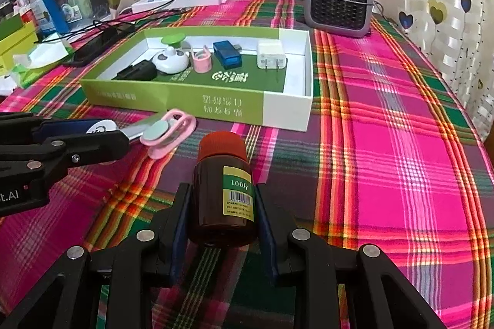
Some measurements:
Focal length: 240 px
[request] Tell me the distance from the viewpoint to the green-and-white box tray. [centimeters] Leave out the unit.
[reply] 19.0
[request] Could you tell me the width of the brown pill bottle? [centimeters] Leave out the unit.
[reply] 2.7
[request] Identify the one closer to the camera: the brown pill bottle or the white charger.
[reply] brown pill bottle
